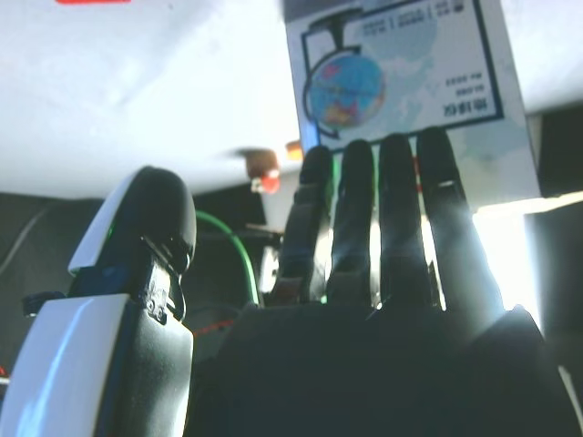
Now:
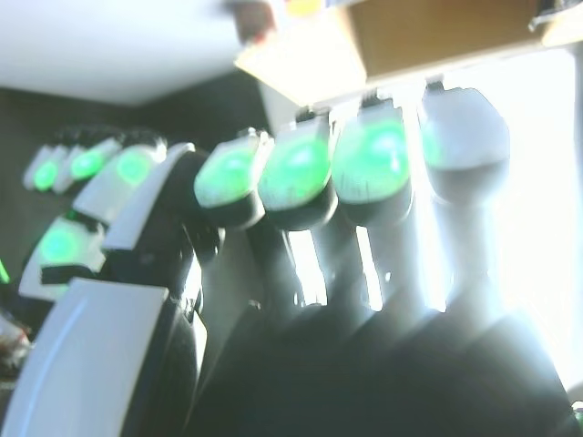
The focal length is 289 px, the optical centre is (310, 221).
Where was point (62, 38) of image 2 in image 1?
[106, 165]
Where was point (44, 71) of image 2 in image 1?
[82, 182]
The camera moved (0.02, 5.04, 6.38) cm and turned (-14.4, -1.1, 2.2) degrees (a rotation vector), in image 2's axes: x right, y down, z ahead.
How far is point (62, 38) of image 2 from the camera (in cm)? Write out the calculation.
In image 1: (106, 165)
Lens distortion: too large to triangulate
Estimated depth: about 34.2 cm
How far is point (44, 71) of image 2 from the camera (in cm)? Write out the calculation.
In image 1: (82, 182)
Lens distortion: too large to triangulate
Estimated depth: about 40.8 cm
